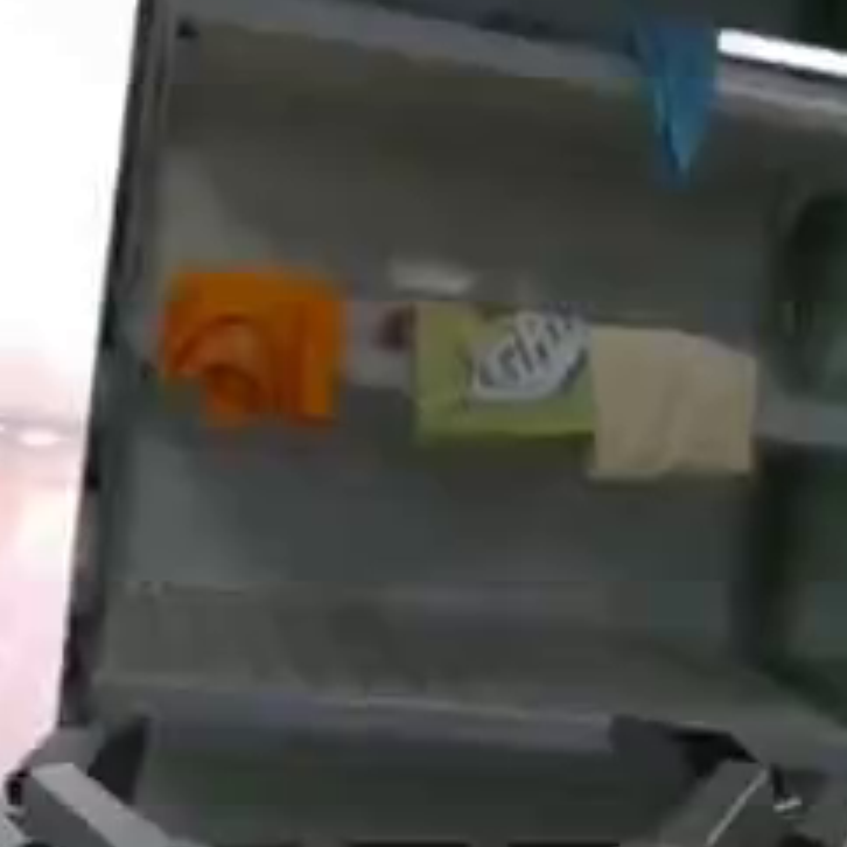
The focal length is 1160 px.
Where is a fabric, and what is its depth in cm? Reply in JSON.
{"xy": [673, 379], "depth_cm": 122.3}
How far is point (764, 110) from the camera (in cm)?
126.2
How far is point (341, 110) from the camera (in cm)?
149.0
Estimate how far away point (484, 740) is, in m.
1.205
